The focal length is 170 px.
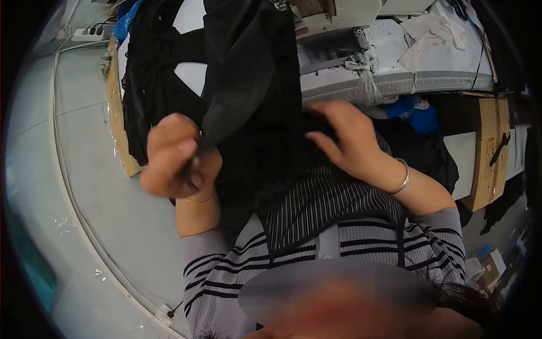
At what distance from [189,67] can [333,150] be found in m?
0.347

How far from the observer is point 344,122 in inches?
8.18

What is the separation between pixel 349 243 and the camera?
6.99 inches

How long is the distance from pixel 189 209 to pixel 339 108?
283 mm

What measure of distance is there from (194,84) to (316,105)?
0.262 meters

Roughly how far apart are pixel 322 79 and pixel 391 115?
710 mm

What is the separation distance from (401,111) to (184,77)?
0.939 metres

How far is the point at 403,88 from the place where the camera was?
215 millimetres

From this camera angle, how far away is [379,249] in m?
0.155

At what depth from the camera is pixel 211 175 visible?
0.159 metres

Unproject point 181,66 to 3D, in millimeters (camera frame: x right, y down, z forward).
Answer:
(-212, -234, 311)

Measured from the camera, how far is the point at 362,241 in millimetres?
174

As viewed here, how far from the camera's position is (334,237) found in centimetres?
18.5

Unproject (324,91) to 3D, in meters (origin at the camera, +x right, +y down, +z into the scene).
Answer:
(0.084, -0.126, 0.255)

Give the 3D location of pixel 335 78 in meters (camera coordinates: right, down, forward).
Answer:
(0.100, -0.142, 0.239)

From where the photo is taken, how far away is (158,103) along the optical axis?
1.105ft

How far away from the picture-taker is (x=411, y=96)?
0.635 m
